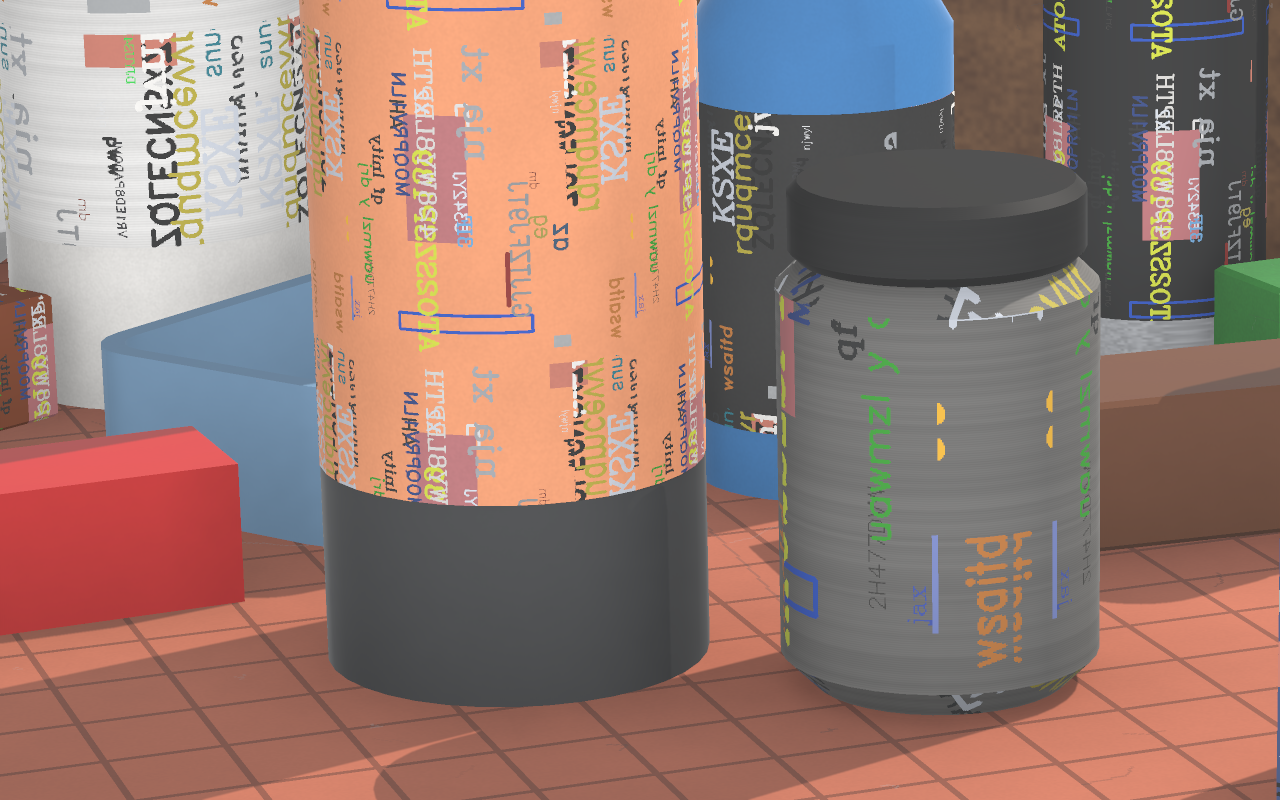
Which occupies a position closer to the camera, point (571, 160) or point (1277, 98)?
point (571, 160)

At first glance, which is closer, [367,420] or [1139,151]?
[367,420]

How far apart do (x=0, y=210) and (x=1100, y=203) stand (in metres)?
0.349

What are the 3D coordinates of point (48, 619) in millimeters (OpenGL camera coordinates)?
(-120, -45, -912)

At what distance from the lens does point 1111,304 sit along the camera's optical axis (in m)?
1.079

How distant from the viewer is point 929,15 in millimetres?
975

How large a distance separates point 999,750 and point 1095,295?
0.287ft

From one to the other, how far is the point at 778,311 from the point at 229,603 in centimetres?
14.8

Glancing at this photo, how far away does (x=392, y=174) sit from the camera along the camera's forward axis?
2.744 feet

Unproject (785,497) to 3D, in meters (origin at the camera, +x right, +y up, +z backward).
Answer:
(0.028, -0.019, -0.853)

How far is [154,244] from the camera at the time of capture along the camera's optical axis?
1.067 m

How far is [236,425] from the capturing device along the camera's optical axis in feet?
3.185

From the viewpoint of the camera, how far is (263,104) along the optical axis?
42.19 inches

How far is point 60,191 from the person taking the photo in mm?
1069

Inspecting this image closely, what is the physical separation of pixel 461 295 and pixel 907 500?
0.091 metres

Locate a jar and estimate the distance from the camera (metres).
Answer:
(938,430), 0.827 metres

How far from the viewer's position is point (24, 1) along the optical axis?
106.3 cm

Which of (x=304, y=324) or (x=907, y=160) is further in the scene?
(x=304, y=324)
